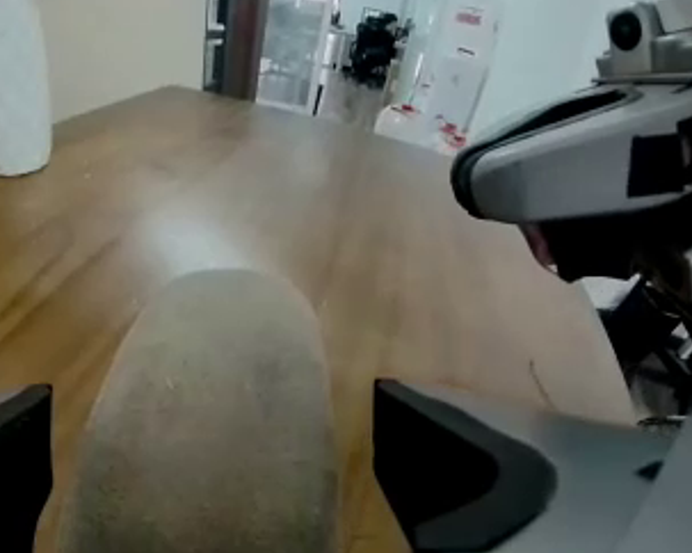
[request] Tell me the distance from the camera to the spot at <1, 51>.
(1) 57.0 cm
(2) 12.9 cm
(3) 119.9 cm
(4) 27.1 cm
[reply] (2)
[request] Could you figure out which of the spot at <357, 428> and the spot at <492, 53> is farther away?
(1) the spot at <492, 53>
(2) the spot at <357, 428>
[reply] (1)
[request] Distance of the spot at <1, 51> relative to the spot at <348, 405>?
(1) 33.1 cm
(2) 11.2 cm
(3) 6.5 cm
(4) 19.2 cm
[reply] (1)
